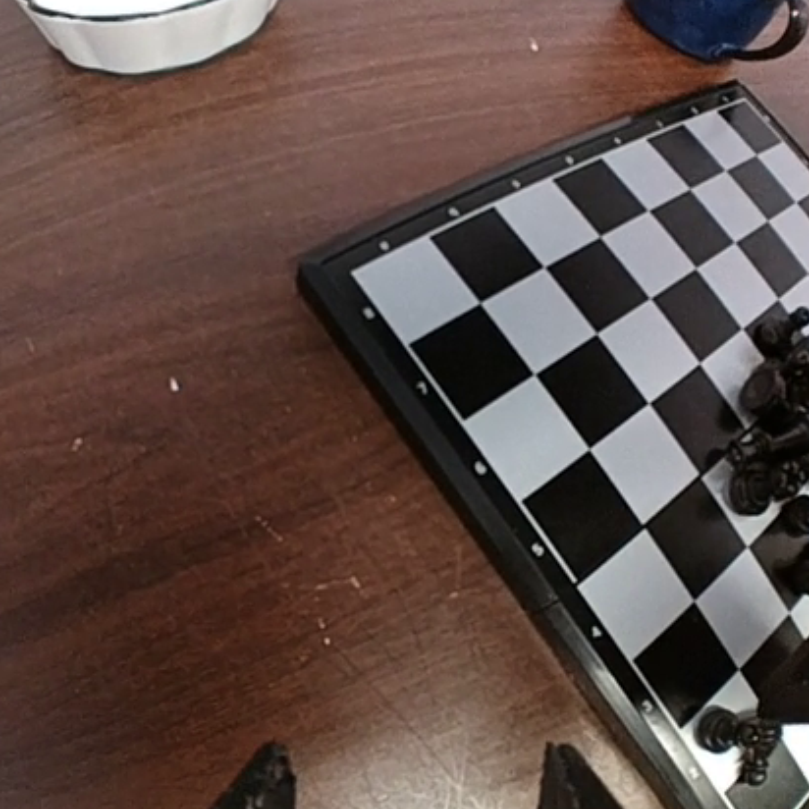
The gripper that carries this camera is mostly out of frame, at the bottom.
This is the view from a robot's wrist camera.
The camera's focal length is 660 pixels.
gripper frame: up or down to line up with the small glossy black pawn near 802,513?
down
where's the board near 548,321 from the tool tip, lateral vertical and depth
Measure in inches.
right: 1.8; up: 1.1; forward: 6.5
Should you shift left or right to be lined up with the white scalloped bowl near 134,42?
left
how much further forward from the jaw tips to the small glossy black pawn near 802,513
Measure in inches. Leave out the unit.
5.0
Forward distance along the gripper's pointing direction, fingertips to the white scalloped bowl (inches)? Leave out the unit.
8.3
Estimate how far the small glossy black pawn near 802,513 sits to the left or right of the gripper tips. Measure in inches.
right: 5.7
